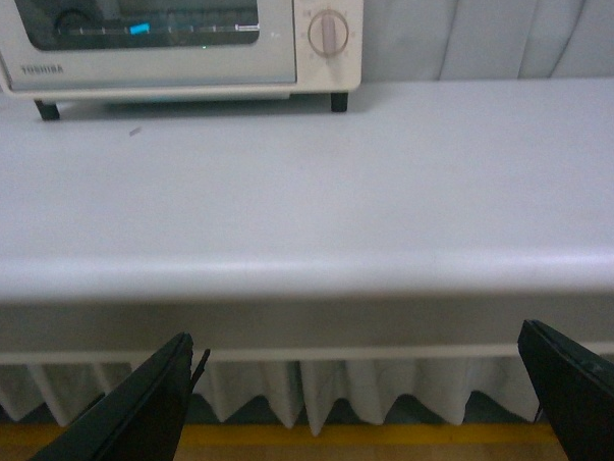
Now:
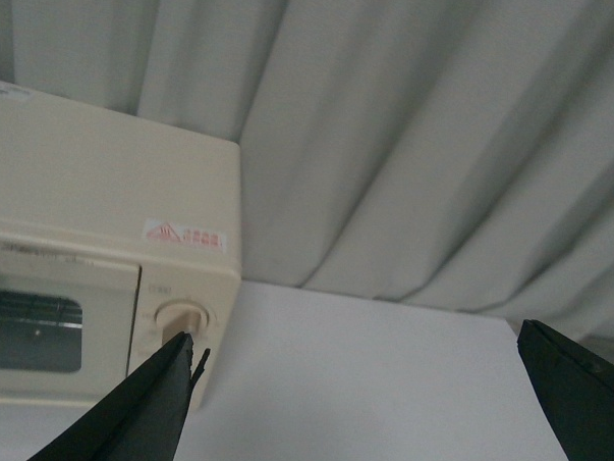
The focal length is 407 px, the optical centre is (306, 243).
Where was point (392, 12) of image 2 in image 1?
out of view
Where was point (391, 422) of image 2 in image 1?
hidden
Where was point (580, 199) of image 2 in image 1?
out of view
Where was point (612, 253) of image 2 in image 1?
out of view
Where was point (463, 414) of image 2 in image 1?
out of view
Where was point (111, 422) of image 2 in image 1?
on the gripper
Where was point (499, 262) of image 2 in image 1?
out of view
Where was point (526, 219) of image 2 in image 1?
out of view
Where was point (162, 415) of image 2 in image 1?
on the gripper
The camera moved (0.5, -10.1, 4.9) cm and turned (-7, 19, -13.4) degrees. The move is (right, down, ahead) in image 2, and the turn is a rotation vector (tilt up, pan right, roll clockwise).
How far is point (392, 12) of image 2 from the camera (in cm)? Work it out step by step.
Match in image 1: out of view, so can't triangulate
Depth ≈ 34.8 cm
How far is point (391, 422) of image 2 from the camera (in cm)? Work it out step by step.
Match in image 1: hidden, so can't triangulate
Depth ≈ 46.8 cm
